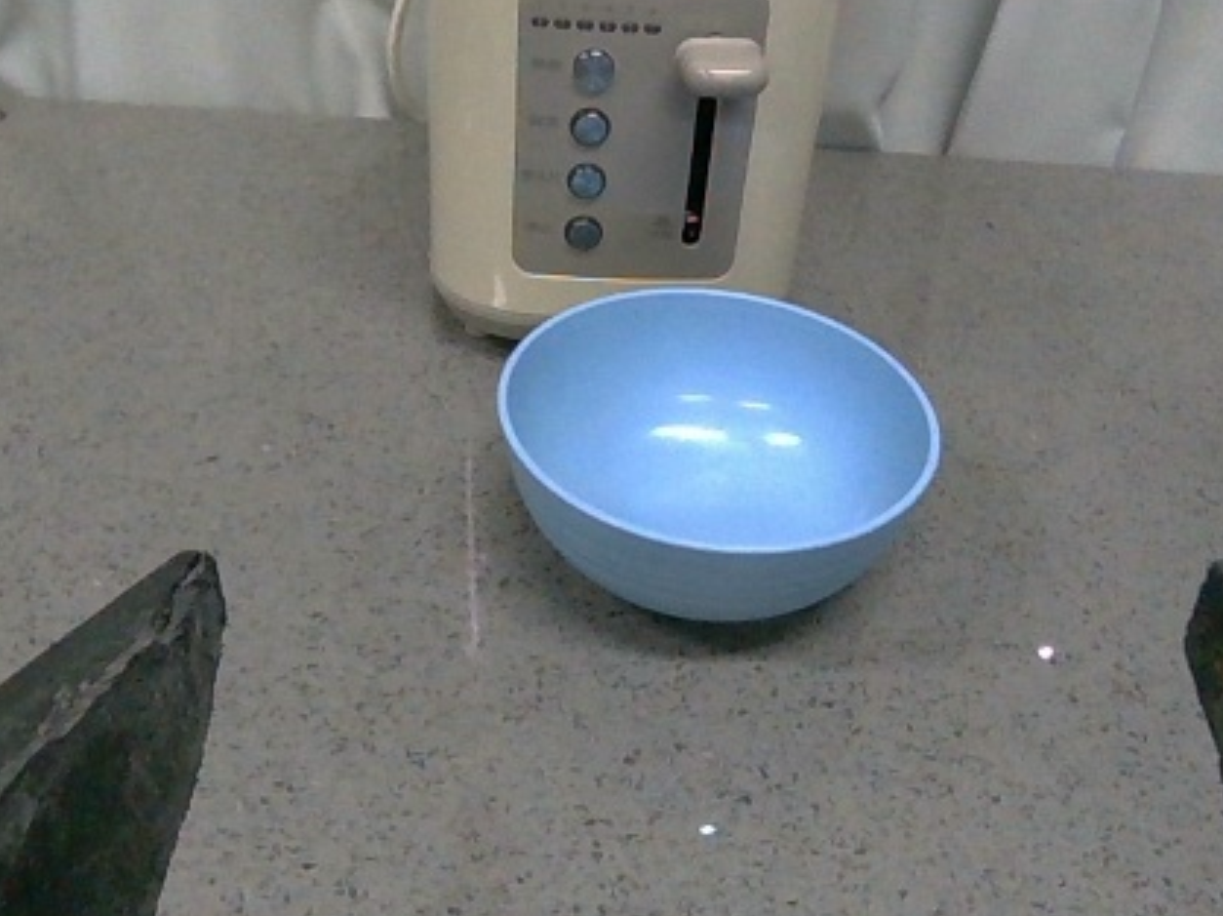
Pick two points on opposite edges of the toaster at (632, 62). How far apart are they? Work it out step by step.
True span ≈ 14.5 cm
Endpoints: (428, 62), (826, 62)
Span in pixels = 826 − 428 = 398 px
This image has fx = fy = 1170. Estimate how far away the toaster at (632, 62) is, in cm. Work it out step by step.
Depth = focal length × true span ÷ span in pixels = 1170 × 14.5 ÷ 398 = 42.6 cm
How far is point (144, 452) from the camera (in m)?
0.422
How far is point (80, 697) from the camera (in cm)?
7.8
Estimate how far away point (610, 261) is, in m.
0.453
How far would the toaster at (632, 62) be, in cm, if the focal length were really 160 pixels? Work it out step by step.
Depth = focal length × true span ÷ span in pixels = 160 × 14.5 ÷ 398 = 5.8 cm
